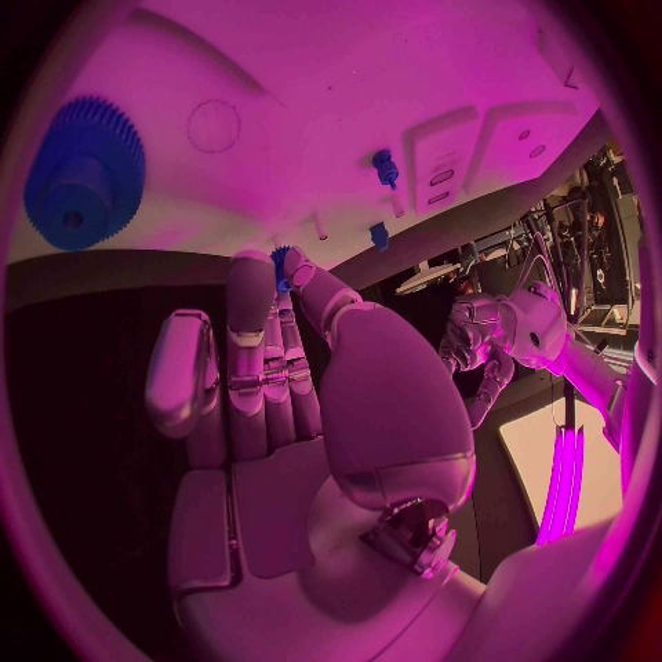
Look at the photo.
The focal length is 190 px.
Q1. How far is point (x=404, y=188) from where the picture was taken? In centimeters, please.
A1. About 14.0 cm from the camera.

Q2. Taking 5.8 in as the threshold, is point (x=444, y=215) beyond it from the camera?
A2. yep

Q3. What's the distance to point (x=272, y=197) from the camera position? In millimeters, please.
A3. Point (x=272, y=197) sits about 106 mm away.

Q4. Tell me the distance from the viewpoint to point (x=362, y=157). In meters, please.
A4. Point (x=362, y=157) sits about 0.098 m away.

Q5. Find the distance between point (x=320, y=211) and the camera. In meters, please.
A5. That's 0.141 m.

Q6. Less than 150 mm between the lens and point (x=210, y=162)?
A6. yep

